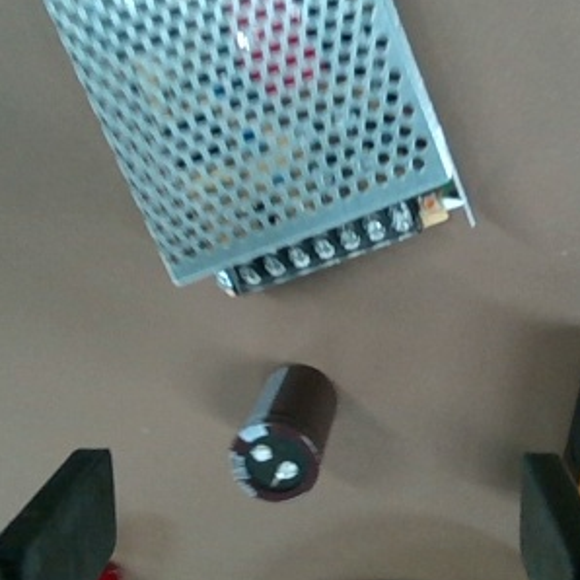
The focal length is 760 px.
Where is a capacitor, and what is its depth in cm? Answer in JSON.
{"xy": [277, 448], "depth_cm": 23.9}
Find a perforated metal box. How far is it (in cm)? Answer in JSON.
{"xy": [226, 16], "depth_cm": 21.8}
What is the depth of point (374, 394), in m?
0.285
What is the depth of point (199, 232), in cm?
23.3
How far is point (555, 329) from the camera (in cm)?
27.2
